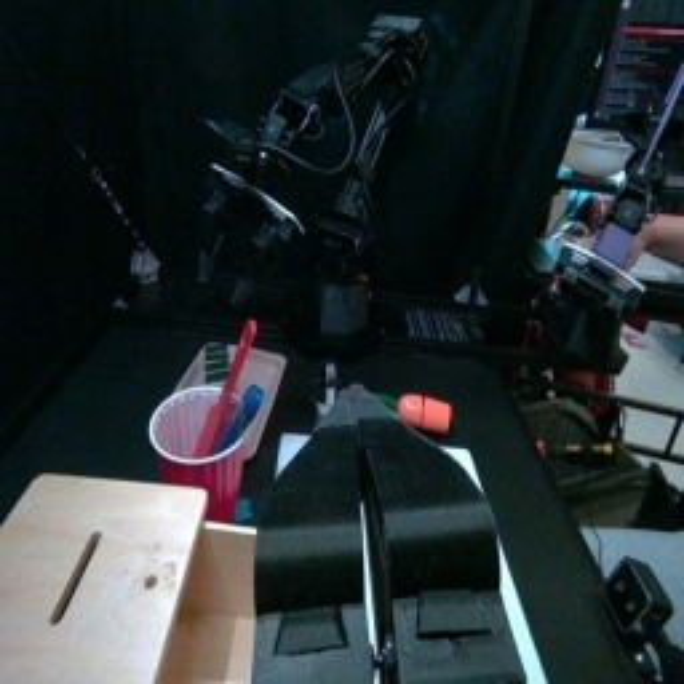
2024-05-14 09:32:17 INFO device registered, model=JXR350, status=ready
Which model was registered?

Model JXR350

What's the z-distance of the surface at (570,479) from the camera in centimeters? Reply in plain English.

Estimated at 88.7 centimetres.

Find the distance between the box near (94,575) and the surface at (201,329). Measure in centimeters. Reply in plain English.

Estimated: 49.9 centimetres.

Please report the distance between the lens and the box near (94,575). Measure in centimeters. Reply in plain English.

Its depth is about 27.4 centimetres.

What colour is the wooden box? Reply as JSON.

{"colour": "light brown"}

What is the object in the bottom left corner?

It is a light wooden box with a slot in its top.

Under 40 centimetres from the camera, the surface at (118,60)? Yes or no?

No

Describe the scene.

A black gripper reaches over a dark tabletop holding a wooden box, a cup with utensils in it, a shallow tray and a few small items. Behind the table, a black robot arm stands in front of dark curtains. On the right, part of a cluttered room and someone's arm can be seen.

